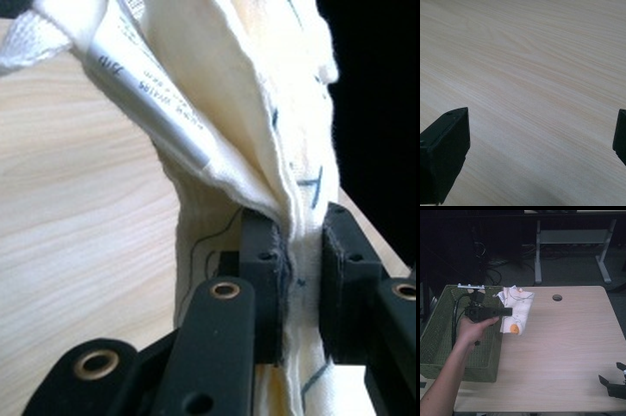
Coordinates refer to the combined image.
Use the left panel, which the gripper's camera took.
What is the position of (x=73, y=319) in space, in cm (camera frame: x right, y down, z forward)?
(-9.4, 8.0, 28.2)

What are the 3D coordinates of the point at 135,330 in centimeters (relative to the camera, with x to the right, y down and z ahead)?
(-5.4, 9.4, 29.8)

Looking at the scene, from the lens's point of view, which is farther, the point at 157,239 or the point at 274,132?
the point at 157,239

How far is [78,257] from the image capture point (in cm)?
31.1

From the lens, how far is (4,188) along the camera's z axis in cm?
31.6

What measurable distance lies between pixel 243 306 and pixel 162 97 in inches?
1.88

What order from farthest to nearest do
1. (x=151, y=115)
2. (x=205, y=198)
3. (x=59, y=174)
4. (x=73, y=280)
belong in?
(x=59, y=174)
(x=73, y=280)
(x=205, y=198)
(x=151, y=115)

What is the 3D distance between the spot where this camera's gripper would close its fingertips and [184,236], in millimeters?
34

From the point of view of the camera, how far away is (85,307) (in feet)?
0.96

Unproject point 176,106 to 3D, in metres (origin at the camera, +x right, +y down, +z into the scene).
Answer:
(-0.007, -0.023, 0.086)

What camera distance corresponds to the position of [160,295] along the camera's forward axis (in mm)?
324

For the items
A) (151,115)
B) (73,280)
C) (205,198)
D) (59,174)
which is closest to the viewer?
(151,115)

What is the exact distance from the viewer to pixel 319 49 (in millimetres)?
98

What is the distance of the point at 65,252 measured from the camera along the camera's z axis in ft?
1.01

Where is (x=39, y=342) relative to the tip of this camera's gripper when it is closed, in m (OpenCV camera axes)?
(-0.135, 0.081, 0.154)

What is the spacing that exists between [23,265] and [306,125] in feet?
0.85

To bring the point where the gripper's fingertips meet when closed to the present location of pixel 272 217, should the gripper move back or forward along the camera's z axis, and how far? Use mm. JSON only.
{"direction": "back", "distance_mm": 19}

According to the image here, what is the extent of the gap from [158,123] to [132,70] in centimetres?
1.2

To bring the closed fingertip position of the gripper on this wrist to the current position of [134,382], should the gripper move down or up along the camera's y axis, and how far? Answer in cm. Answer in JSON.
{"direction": "down", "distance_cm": 1.8}

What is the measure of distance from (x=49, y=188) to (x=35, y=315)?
0.11 meters

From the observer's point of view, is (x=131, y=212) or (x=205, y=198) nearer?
(x=205, y=198)

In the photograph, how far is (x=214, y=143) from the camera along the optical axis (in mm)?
90

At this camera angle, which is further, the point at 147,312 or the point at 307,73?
the point at 147,312

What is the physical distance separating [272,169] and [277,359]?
4.4cm

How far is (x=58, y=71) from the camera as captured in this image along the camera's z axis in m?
0.42

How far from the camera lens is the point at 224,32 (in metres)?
0.09
